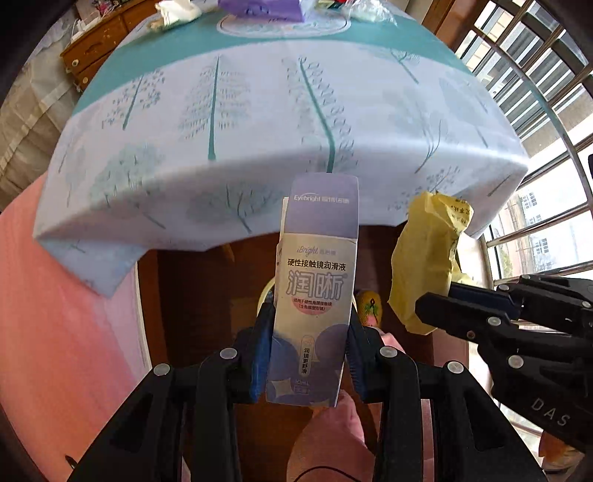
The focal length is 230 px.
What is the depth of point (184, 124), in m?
0.147
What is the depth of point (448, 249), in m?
0.114
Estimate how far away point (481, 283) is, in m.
0.516
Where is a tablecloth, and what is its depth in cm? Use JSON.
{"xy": [259, 155], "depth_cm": 14.6}
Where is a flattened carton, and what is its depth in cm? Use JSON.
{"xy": [314, 292], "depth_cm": 10.1}
